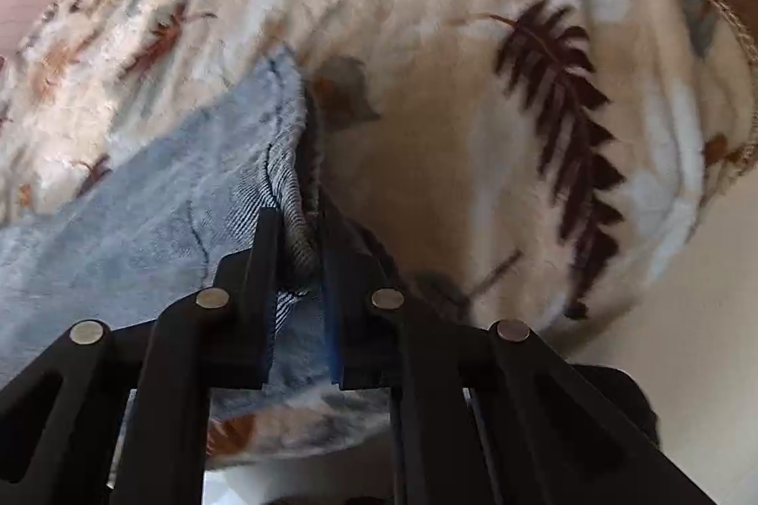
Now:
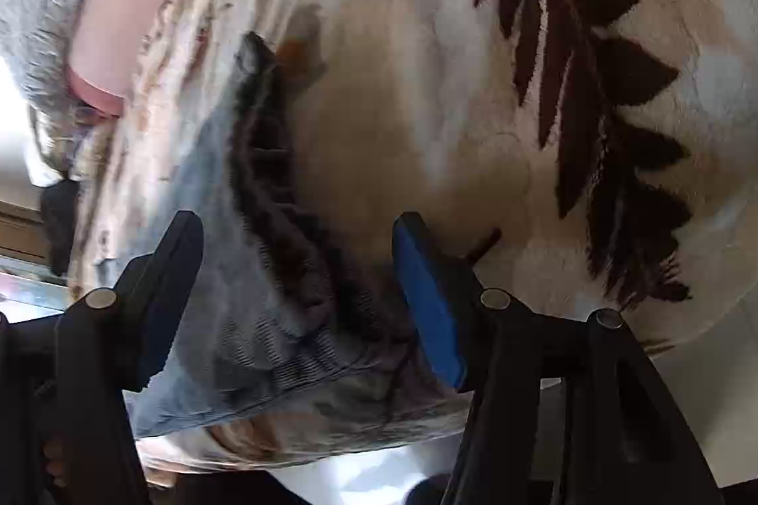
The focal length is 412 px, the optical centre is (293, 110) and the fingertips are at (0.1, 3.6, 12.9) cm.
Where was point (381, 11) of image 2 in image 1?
[444, 92]
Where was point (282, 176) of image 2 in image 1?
[328, 198]
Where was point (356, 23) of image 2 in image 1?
[417, 93]
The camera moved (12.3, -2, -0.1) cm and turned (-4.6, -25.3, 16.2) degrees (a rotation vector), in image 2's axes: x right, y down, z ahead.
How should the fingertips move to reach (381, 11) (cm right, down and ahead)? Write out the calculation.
Match in image 1: (444, 92)
Lens distortion: small
With the camera's turn undone = (444, 92) rotated by (4.6, 25.3, -16.2) degrees = (690, -41)
Parallax in x = 690 - 381 = 309 px
Pixels from centre = 690 - 293 = 397 px
Depth = (focal length * move right - pixels from centre * move ahead) / parallax = (412 * 12.3 - 397 * (-0.1)) / 309 = (5067.6 - (-39.7)) / 309 = 5107.3 / 309 = 16.5 cm
Right of the camera ≈ 3.7 cm
Down from the camera ≈ -4.1 cm
Offset = (right, down, depth) - fingertips = (3.7, -4.1, 16.5) - (0.1, 3.6, 12.9) = (3.6, -7.7, 3.6) cm
Is that point where the fingertips would close? no
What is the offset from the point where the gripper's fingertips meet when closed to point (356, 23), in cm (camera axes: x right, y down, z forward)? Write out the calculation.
Match in image 1: (417, 93)
Lens distortion: small
With the camera's turn undone = (417, 93) rotated by (4.6, 25.3, -16.2) degrees = (645, -25)
Parallax in x = 645 - 356 = 289 px
Pixels from centre = 645 - 293 = 352 px
Depth = (focal length * move right - pixels from centre * move ahead) / parallax = (412 * 12.3 - 352 * (-0.1)) / 289 = (5067.6 - (-35.2)) / 289 = 5102.8 / 289 = 17.7 cm
Right of the camera = (x - centre x) * depth / focal length = (356 - 293) * 17.7 / 412 = 2.7 cm
Down from the camera = (y - centre y) * depth / focal length = (23 - 110) * 17.7 / 412 = -3.7 cm
Offset = (right, down, depth) - fingertips = (2.7, -3.7, 17.7) - (0.1, 3.6, 12.9) = (2.6, -7.3, 4.8) cm
Is that point where the fingertips would close? no
